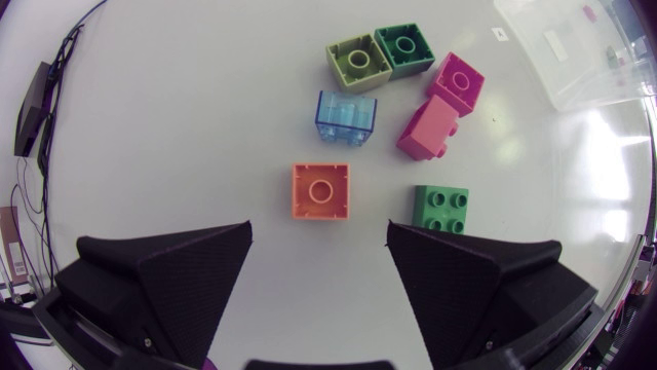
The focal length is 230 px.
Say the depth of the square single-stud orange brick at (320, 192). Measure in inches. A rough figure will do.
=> 5 in
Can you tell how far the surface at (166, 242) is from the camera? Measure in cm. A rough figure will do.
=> 6 cm
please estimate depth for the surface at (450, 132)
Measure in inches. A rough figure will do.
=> 5 in
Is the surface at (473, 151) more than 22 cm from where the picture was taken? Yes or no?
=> no
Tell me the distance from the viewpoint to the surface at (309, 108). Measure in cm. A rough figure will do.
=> 15 cm
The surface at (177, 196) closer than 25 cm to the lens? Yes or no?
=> yes
